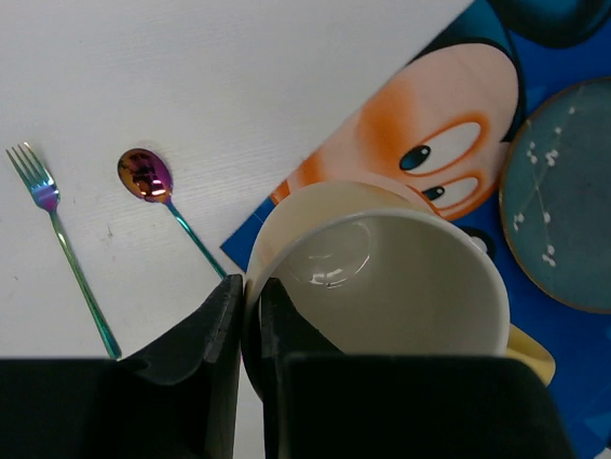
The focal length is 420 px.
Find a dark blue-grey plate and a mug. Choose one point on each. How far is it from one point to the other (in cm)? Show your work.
Dark blue-grey plate: pixel (560, 175), depth ≈ 39.2 cm
Mug: pixel (388, 278), depth ≈ 19.9 cm
Offset in the image plane ≈ 23.0 cm
Depth offset = 39.2 - 19.9 = 19.3 cm
Distance = √(offset in the image plane² + depth offset²) = √(23.0² + 19.3²) = 30.0 cm
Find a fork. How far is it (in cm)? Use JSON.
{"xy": [32, 172], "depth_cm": 37.7}
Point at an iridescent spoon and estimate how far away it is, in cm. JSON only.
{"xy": [143, 172], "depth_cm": 35.7}
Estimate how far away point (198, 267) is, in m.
0.39
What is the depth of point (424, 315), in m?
0.17
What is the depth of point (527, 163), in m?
0.38
